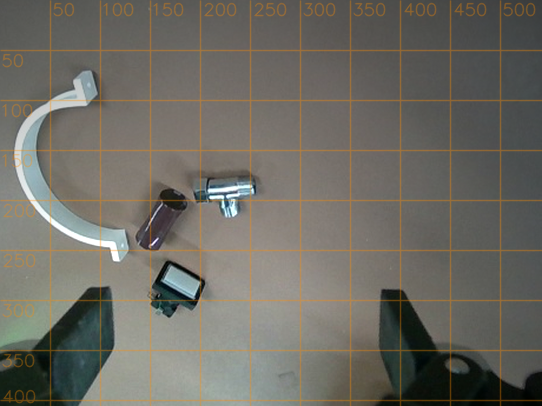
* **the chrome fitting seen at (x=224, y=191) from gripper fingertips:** 273 millimetres
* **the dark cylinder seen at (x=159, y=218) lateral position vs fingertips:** 103 millimetres to the left
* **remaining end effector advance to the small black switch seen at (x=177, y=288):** 303 millimetres
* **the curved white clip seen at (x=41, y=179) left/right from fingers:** 233 millimetres to the left
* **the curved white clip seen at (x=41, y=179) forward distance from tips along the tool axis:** 309 millimetres
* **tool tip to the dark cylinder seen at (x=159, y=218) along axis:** 281 millimetres
